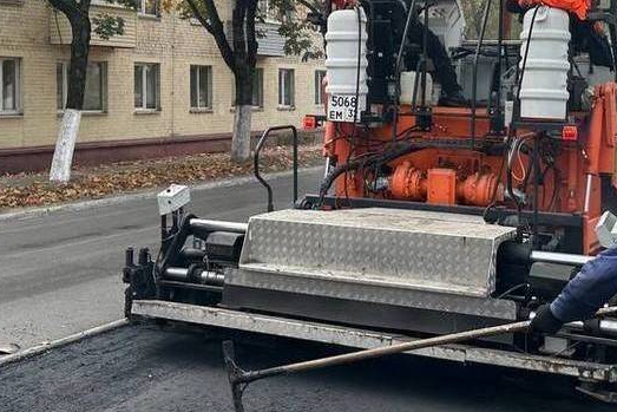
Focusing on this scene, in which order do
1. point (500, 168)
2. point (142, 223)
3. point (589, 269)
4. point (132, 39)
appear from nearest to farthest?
point (589, 269) → point (500, 168) → point (142, 223) → point (132, 39)

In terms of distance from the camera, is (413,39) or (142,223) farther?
(142,223)

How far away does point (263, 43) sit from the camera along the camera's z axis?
30.2 metres

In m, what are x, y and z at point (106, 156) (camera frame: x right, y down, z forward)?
(-4.85, -1.21, 24.50)

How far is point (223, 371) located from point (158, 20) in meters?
21.6

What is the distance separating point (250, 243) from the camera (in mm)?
6139

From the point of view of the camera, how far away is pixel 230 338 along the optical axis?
6584 mm

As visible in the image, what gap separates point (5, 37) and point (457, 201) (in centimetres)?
1731

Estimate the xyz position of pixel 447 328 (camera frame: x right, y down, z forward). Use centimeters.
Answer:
(75, 66, 548)

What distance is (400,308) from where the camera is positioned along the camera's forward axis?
5591mm

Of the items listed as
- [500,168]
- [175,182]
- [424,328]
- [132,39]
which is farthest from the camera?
[132,39]

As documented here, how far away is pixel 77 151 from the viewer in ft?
76.9

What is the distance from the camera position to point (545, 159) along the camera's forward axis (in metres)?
6.53

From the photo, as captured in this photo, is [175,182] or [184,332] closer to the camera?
[184,332]

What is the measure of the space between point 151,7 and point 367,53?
66.7ft

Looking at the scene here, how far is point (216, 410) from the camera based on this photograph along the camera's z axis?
5.47 meters

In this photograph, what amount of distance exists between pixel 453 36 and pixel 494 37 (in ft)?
1.98

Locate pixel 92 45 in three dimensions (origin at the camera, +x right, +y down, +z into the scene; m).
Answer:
(-5.04, -3.76, 23.63)

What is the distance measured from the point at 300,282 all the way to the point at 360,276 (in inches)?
15.1

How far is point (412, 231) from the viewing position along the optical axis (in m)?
5.69

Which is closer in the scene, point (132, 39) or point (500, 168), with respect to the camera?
point (500, 168)

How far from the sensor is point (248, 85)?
71.4ft

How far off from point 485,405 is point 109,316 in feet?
10.7
